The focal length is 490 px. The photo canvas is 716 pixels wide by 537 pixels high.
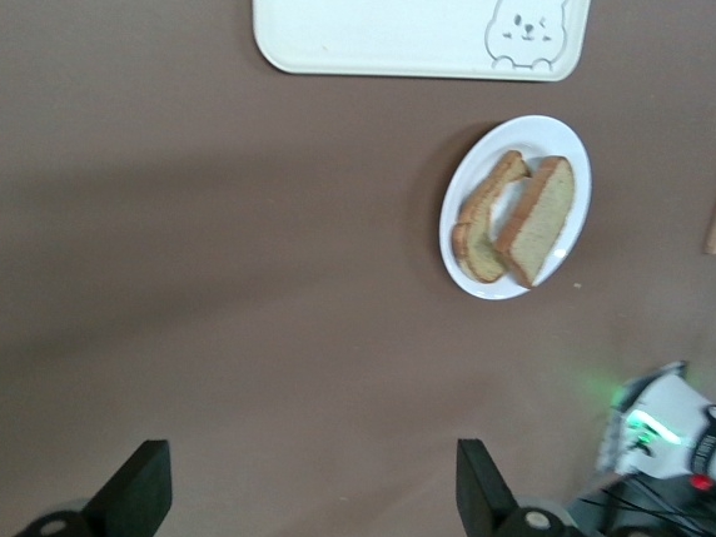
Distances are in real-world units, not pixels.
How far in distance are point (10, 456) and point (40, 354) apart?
110 mm

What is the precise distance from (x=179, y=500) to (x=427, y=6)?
59.0 centimetres

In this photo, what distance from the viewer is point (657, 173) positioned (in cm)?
71.4

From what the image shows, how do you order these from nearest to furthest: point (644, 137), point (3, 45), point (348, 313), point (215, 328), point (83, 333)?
point (3, 45) < point (83, 333) < point (215, 328) < point (348, 313) < point (644, 137)

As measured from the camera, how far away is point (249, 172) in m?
0.45

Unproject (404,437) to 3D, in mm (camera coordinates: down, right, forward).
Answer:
(235, 65, 676)

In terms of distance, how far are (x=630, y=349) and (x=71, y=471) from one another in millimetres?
852

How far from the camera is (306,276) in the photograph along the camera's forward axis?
51.6 cm

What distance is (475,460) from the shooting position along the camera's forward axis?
0.13m

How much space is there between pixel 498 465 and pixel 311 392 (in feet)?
1.33

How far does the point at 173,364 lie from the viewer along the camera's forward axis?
1.592ft

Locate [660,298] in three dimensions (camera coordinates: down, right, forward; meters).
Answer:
(0.051, 0.516, 0.837)

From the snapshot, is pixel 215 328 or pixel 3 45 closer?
pixel 3 45

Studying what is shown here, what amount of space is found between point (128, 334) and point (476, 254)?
1.243 ft

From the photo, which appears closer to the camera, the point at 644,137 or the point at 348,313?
the point at 348,313

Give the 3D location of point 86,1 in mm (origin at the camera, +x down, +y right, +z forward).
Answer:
(-199, -202, 352)

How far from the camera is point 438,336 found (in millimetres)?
635

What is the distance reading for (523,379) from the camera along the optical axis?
747 mm

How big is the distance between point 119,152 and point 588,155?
55.8cm

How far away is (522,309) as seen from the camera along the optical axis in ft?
2.26

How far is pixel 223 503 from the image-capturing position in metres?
0.58

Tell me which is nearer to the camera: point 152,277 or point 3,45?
point 3,45

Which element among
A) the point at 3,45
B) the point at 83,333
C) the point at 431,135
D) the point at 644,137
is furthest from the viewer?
the point at 644,137
